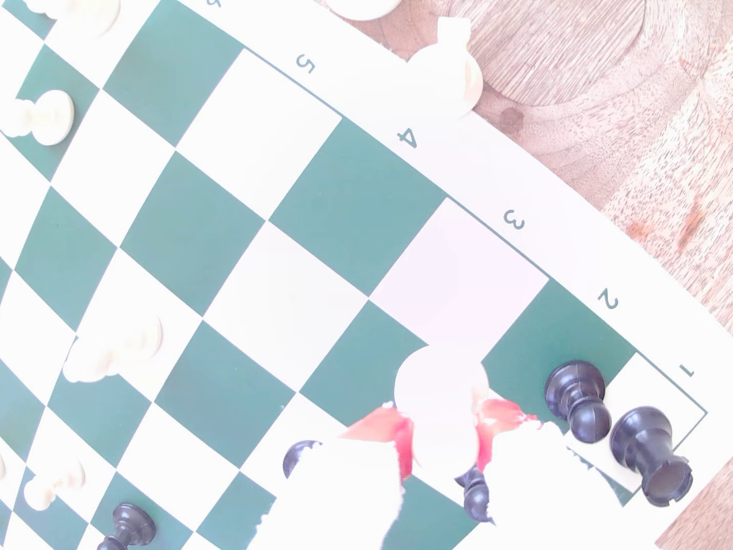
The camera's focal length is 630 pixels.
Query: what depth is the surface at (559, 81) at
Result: 165 millimetres
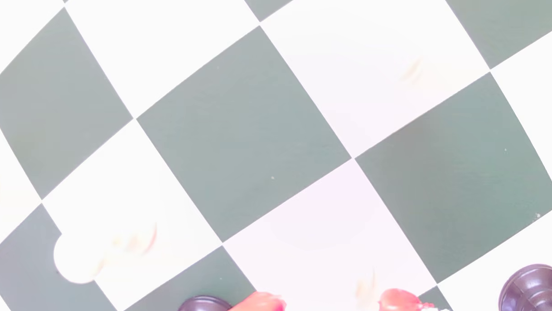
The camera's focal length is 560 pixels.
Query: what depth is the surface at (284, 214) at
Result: 129 millimetres
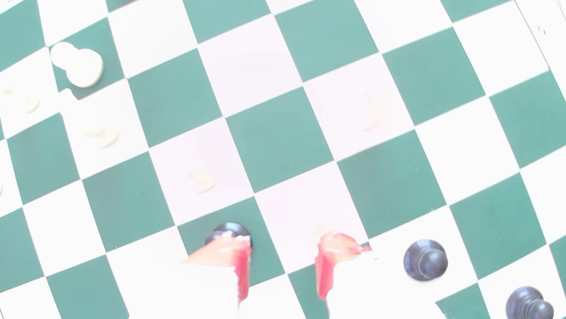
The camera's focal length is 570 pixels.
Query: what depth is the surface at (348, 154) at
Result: 239 millimetres
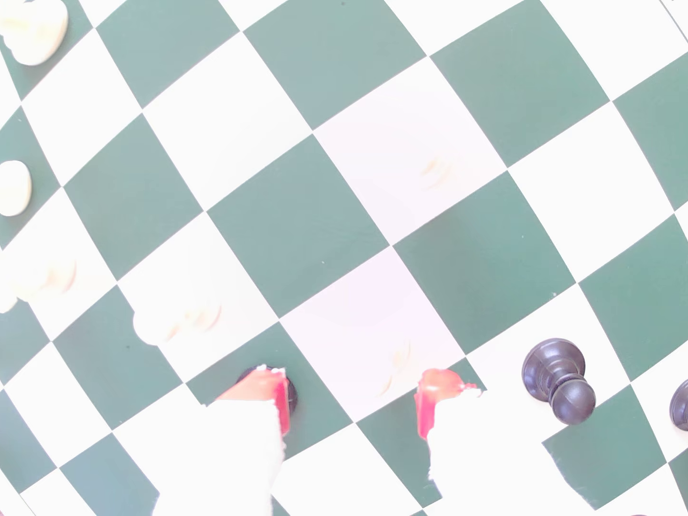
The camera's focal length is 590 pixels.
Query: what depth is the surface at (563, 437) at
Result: 158 millimetres
